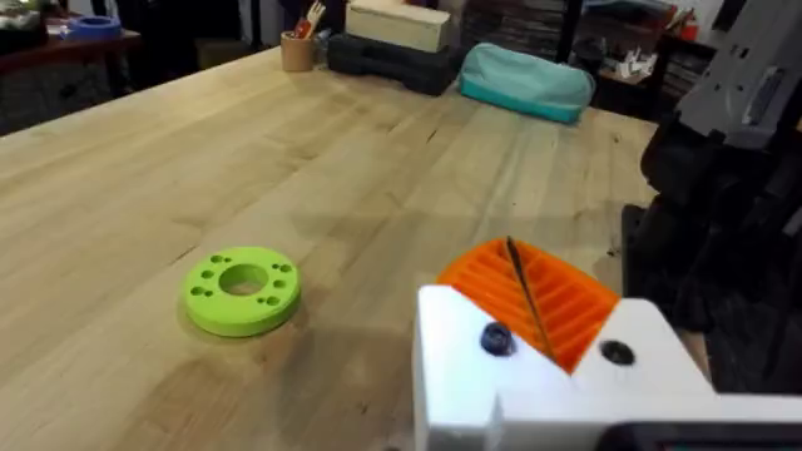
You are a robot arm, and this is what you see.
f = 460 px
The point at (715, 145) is 0.150 m above the table.
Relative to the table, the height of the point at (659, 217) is 0.063 m.
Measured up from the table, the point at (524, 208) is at 0.000 m.
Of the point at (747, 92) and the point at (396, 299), the point at (396, 299) is lower.
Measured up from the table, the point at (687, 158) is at 0.130 m.
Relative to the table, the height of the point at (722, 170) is 0.128 m.
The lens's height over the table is 0.277 m.
